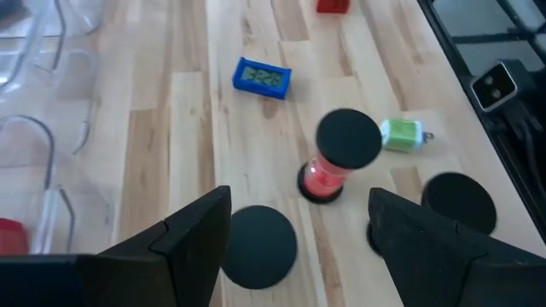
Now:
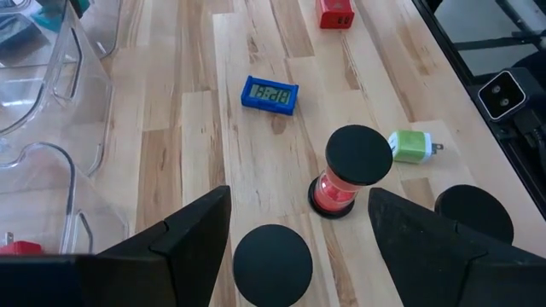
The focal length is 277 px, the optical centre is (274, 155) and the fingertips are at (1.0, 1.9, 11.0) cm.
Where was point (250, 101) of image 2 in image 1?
[242, 83]
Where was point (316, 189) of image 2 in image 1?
[306, 174]
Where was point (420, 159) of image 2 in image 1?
[409, 148]
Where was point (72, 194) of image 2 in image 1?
[52, 171]
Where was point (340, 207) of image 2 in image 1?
[329, 192]
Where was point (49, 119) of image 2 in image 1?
[30, 92]
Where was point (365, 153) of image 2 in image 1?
[356, 139]
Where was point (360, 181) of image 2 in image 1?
[349, 165]
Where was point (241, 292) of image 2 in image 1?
[226, 273]
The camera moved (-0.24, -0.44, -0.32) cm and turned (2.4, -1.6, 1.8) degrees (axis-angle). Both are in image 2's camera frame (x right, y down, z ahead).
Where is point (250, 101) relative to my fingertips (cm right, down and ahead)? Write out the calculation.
Same point in image 1: (242, 83)
Lens distortion: small
Corrected for the turn = (242, 83) rotated by (-2.4, 1.6, -1.8) degrees = (248, 96)
Parallax in y = 96 - 101 = -5 px, too small to triangulate
Depth by eye ≈ 31.8 cm
Right of the camera = (x - centre x) * depth / focal length = (250 - 274) * 31.8 / 277 = -2.8 cm
Down from the camera = (y - centre y) * depth / focal length = (101 - 155) * 31.8 / 277 = -6.2 cm
From the fingertips = (right, down, depth) - fingertips = (-2.8, -6.2, 31.8) - (1.0, 1.9, 11.0) = (-3.8, -8.1, 20.8) cm
Between the fingers? no
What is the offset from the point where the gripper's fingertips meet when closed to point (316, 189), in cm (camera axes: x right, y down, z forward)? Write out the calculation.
Same point in image 1: (306, 174)
Lens distortion: small
Corrected for the turn = (306, 174) rotated by (-2.4, 1.6, -1.8) degrees = (315, 185)
Parallax in y = 185 - 189 = -4 px, too small to triangulate
Depth by eye ≈ 26.2 cm
Right of the camera = (x - centre x) * depth / focal length = (316 - 274) * 26.2 / 277 = 4.0 cm
Down from the camera = (y - centre y) * depth / focal length = (189 - 155) * 26.2 / 277 = 3.2 cm
From the fingertips = (right, down, depth) - fingertips = (4.0, 3.2, 26.2) - (1.0, 1.9, 11.0) = (3.0, 1.3, 15.2) cm
Between the fingers? no
